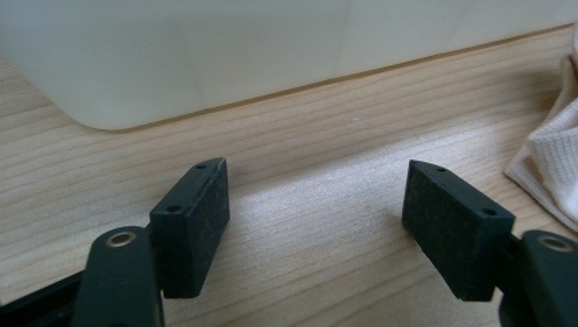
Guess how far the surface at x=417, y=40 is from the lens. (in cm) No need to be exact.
13 cm
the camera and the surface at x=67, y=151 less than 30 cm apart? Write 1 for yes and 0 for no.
1
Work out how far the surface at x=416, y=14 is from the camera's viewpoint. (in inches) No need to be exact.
4 in
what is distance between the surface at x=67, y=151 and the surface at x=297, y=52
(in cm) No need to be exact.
10 cm
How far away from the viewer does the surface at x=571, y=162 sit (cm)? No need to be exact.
10 cm
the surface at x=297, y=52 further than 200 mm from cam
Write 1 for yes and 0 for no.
0
